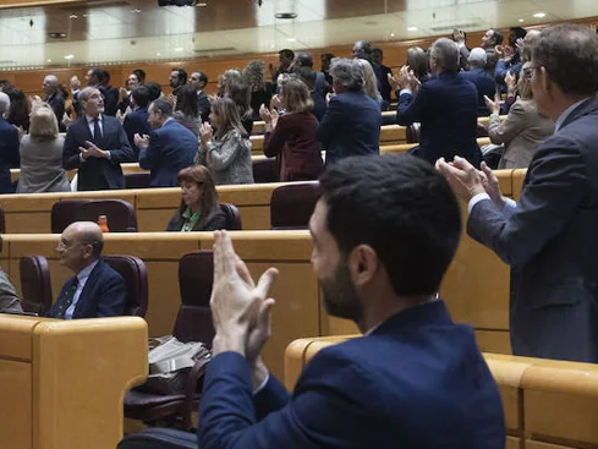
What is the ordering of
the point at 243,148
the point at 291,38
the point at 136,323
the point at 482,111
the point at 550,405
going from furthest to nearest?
the point at 291,38 → the point at 482,111 → the point at 243,148 → the point at 136,323 → the point at 550,405

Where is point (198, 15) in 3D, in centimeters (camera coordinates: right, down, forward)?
(-148, -308, 1516)

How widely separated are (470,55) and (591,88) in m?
7.41

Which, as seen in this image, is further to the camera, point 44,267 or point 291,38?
point 291,38

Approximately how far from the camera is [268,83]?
8834 millimetres

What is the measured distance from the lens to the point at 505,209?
94.3 inches

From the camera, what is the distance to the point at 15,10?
15467 millimetres

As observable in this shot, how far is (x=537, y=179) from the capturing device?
2.35m

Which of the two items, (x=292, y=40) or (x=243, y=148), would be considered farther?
(x=292, y=40)

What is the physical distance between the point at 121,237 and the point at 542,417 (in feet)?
11.8

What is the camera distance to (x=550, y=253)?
2.39 m

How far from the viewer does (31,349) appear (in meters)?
2.94

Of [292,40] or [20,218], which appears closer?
[20,218]

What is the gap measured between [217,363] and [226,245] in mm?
175

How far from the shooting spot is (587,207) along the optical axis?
2.35 m

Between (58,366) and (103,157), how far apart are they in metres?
4.66

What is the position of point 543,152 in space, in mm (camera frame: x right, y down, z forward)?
(541, -164, 2383)

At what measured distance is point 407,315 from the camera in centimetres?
144

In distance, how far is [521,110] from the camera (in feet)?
15.7

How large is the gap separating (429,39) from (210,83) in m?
3.84

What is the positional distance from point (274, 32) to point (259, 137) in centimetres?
553

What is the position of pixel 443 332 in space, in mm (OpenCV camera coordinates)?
(190, 141, 1436)

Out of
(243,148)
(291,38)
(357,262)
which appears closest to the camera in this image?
(357,262)
